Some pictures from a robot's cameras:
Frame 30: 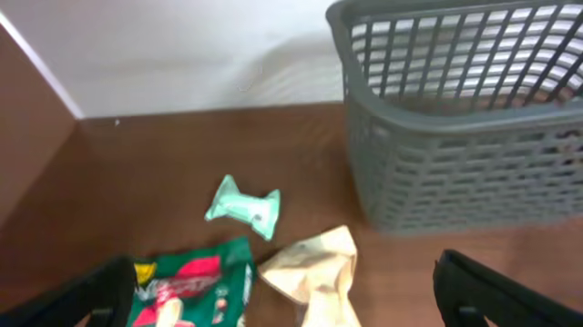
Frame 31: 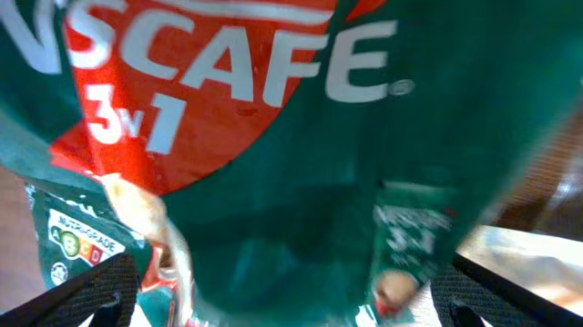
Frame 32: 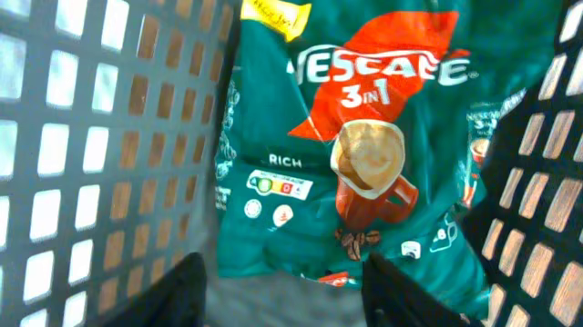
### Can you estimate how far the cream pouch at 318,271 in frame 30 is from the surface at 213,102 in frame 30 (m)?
0.497 metres

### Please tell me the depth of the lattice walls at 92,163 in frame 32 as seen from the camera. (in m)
0.176 metres

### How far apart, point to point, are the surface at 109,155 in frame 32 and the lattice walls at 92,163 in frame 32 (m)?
0.011 metres

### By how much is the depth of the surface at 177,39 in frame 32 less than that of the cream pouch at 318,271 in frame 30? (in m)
0.188 metres

